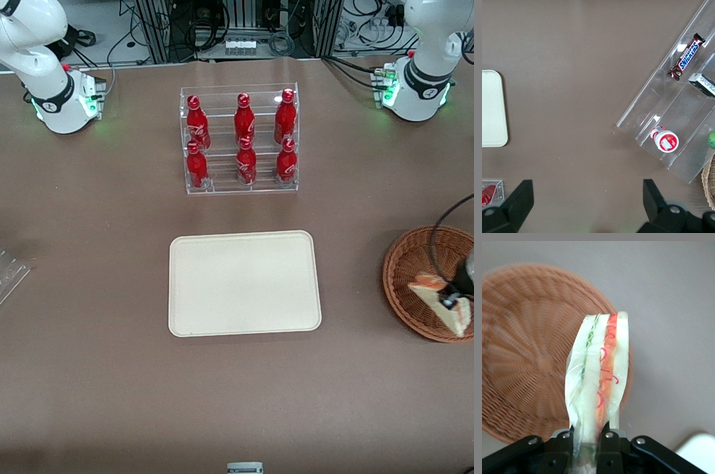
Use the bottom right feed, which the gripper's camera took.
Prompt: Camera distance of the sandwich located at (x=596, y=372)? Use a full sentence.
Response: Along the camera's viewing axis, the sandwich located at (x=596, y=372) is 0.139 metres out.

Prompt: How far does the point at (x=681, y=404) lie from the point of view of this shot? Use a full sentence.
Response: From where the picture was taken, the point at (x=681, y=404) is about 0.346 metres away.

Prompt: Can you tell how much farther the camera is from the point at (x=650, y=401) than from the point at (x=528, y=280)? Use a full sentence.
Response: From the viewpoint, the point at (x=650, y=401) is farther than the point at (x=528, y=280) by approximately 0.069 metres.

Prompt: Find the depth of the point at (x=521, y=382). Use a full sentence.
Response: The camera sees the point at (x=521, y=382) at a depth of 0.345 metres.

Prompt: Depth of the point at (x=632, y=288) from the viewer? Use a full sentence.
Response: The camera depth at the point at (x=632, y=288) is 0.315 metres.

